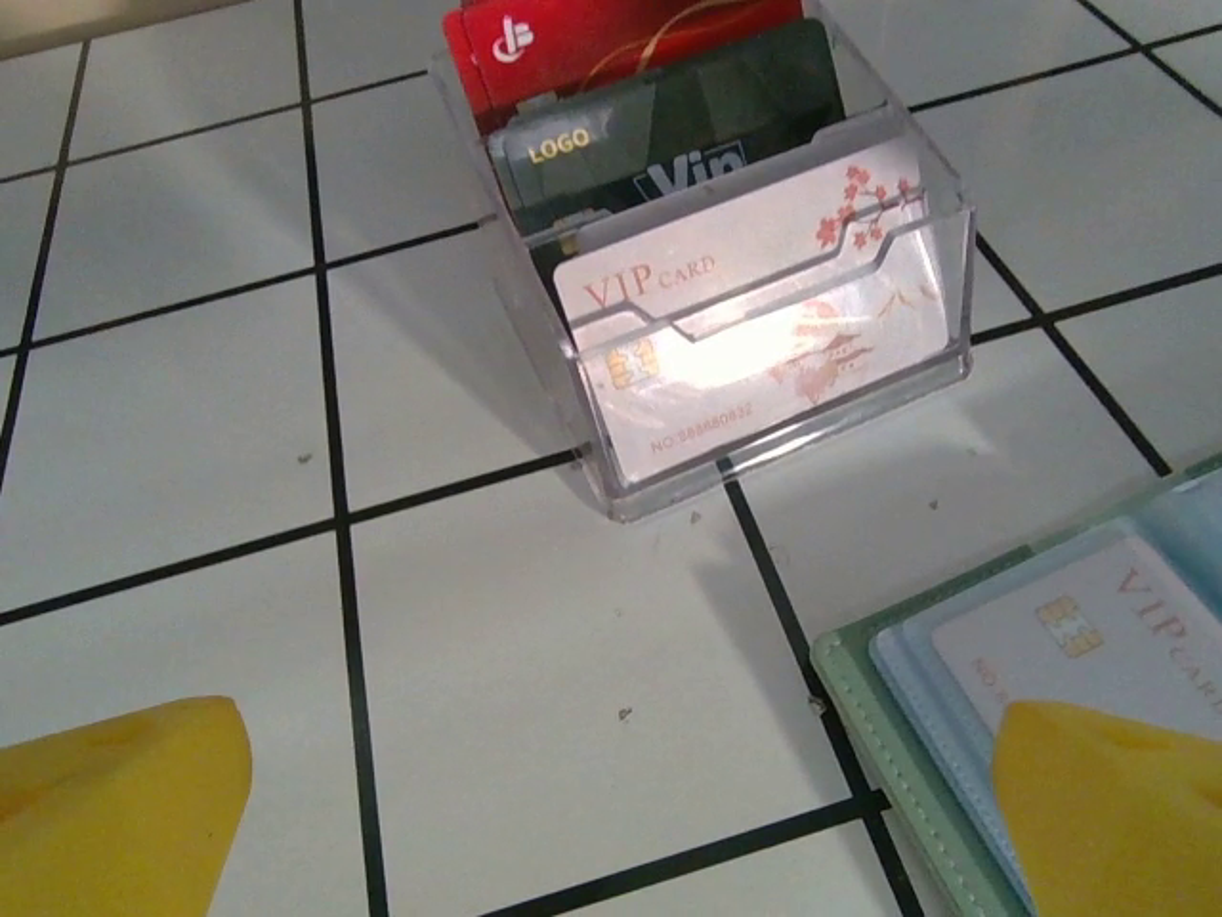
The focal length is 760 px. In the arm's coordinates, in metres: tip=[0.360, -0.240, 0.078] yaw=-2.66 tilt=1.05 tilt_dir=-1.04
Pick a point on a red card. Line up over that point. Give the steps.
Red card: at (573, 39)
Spot straight below the gripper: (643, 824)
Offset right in the image ≈ -0.011 m
Offset up in the image ≈ 0.168 m
Image right, in the arm's axes = (cos(yaw), sin(yaw)) = (cos(-2.66), sin(-2.66)) = (-0.886, -0.463)
Image up, in the arm's axes = (-sin(yaw), cos(yaw)) = (0.463, -0.886)
Move = offset right × image right + offset up × image up = -0.011 × (-0.886, -0.463) + 0.168 × (0.463, -0.886) = (0.088, -0.144) m
Target = tip + move = (0.360, -0.240) + (0.088, -0.144) = (0.448, -0.384) m
Distance to move = √(0.088² + (-0.144)²) = 0.169 m
Lined up before the move (within 0.02 m)? 0.169 ≥ 0.02, so no
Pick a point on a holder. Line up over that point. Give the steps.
Holder: at (860, 692)
Spot straight below the gripper: (643, 824)
Offset right in the image ≈ 0.046 m
Offset up in the image ≈ 0.022 m
Image right, in the arm's axes = (cos(yaw), sin(yaw)) = (cos(-2.66), sin(-2.66)) = (-0.886, -0.463)
Image up, in the arm's axes = (-sin(yaw), cos(yaw)) = (0.463, -0.886)
Move = offset right × image right + offset up × image up = 0.046 × (-0.886, -0.463) + 0.022 × (0.463, -0.886) = (-0.031, -0.041) m
Target = tip + move = (0.360, -0.240) + (-0.031, -0.041) = (0.329, -0.281) m
Distance to move = √((-0.031)² + (-0.041)²) = 0.051 m
Lined up before the move (within 0.02 m)? 0.051 ≥ 0.02, so no
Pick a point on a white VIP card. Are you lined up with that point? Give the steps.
White VIP card: at (764, 325)
Spot straight below the gripper: (643, 824)
Offset right in the image ≈ 0.032 m
Offset up in the image ≈ 0.103 m
Image right, in the arm's axes = (cos(yaw), sin(yaw)) = (cos(-2.66), sin(-2.66)) = (-0.886, -0.463)
Image up, in the arm's axes = (-sin(yaw), cos(yaw)) = (0.463, -0.886)
Move = offset right × image right + offset up × image up = 0.032 × (-0.886, -0.463) + 0.103 × (0.463, -0.886) = (0.019, -0.106) m
Target = tip + move = (0.360, -0.240) + (0.019, -0.106) = (0.379, -0.346) m
Distance to move = √(0.019² + (-0.106)²) = 0.108 m
Lined up (within 0.02 m)? 0.108 ≥ 0.02, so no
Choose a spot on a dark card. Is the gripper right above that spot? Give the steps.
Dark card: at (669, 134)
Spot straight below the gripper: (643, 824)
Offset right in the image ≈ 0.012 m
Offset up in the image ≈ 0.147 m
Image right, in the arm's axes = (cos(yaw), sin(yaw)) = (cos(-2.66), sin(-2.66)) = (-0.886, -0.463)
Image up, in the arm's axes = (-sin(yaw), cos(yaw)) = (0.463, -0.886)
Move = offset right × image right + offset up × image up = 0.012 × (-0.886, -0.463) + 0.147 × (0.463, -0.886) = (0.057, -0.136) m
Target = tip + move = (0.360, -0.240) + (0.057, -0.136) = (0.417, -0.376) m
Distance to move = √(0.057² + (-0.136)²) = 0.147 m
Lined up (within 0.02 m)? 0.147 ≥ 0.02, so no
